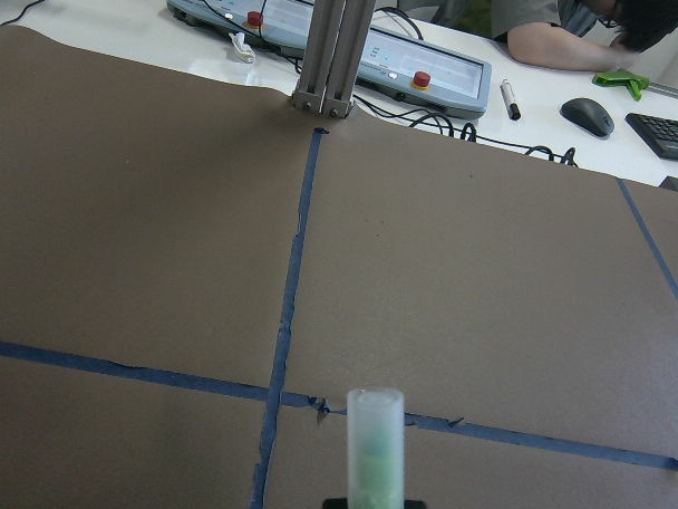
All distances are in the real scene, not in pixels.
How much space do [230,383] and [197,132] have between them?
299 millimetres

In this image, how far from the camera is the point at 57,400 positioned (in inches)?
12.55

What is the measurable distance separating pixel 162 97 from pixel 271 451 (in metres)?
0.418

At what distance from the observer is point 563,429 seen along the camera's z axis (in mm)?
390

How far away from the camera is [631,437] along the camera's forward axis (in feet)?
1.310

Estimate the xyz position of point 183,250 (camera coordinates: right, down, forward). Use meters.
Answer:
(-0.128, -0.003, 0.427)

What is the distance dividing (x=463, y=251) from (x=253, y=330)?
0.753 ft

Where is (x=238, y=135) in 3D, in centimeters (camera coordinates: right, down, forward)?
(-10.8, -12.8, 55.8)

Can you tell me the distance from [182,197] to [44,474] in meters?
0.255

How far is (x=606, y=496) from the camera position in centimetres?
35.9

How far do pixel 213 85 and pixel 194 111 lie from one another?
0.064 meters

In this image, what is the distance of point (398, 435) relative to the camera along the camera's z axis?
14.6 cm

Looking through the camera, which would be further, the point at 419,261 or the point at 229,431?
the point at 419,261

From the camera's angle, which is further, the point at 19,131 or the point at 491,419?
the point at 19,131

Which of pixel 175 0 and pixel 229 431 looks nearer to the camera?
pixel 229 431

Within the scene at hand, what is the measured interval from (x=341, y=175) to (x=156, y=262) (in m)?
0.222

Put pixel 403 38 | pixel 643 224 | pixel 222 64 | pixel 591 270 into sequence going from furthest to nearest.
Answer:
pixel 403 38 > pixel 222 64 > pixel 643 224 > pixel 591 270

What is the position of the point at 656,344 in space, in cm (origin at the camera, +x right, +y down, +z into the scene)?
(29.5, 8.3, 48.0)

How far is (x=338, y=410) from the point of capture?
35.8 centimetres

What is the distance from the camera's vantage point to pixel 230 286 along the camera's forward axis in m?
0.412

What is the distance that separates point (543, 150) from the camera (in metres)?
0.770

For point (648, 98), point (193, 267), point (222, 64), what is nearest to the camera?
point (193, 267)

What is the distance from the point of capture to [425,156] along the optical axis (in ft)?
2.022
